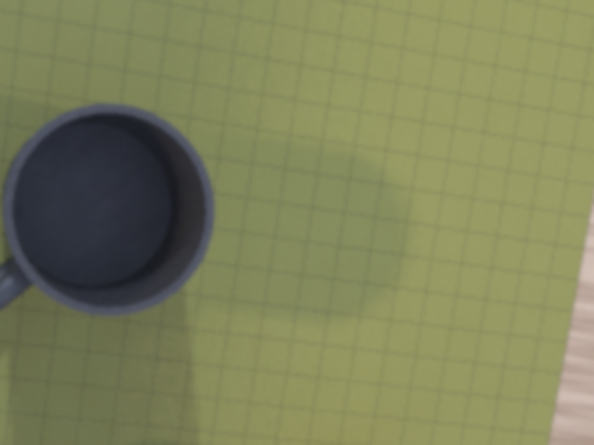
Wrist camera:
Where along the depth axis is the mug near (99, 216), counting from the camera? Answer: The camera is 0.448 metres from the mug near (99, 216).
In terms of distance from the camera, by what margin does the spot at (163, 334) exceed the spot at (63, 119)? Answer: About 0.096 metres further away.
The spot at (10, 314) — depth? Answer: I'd estimate 0.444 metres.
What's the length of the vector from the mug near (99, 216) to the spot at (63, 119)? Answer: Around 0.089 metres.
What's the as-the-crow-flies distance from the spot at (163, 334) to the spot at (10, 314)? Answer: Looks like 0.066 metres.
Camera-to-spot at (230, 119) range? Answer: I'd say 0.466 metres.
